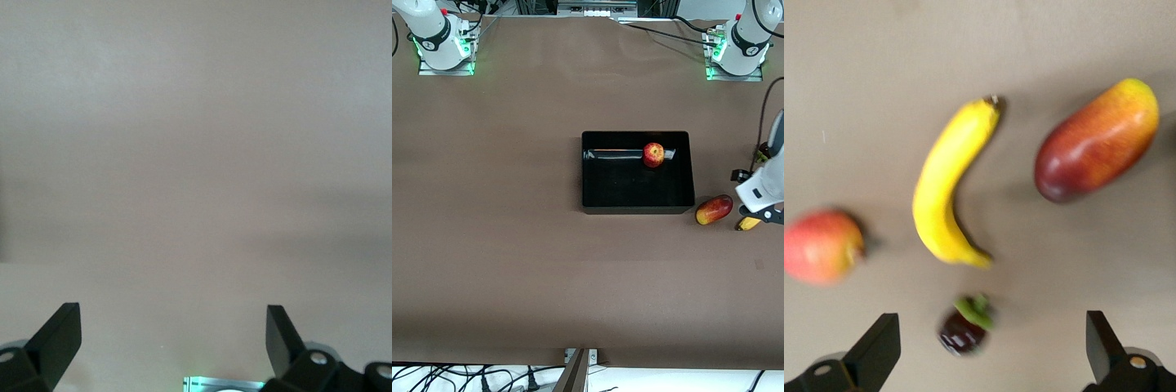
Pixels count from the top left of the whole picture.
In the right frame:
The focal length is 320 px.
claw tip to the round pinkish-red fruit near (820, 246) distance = 24.3 centimeters
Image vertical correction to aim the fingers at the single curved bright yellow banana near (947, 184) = Up
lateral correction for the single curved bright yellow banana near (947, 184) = Left by 5.3 centimeters
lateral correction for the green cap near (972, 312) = Left
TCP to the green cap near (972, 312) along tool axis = 21.0 centimeters
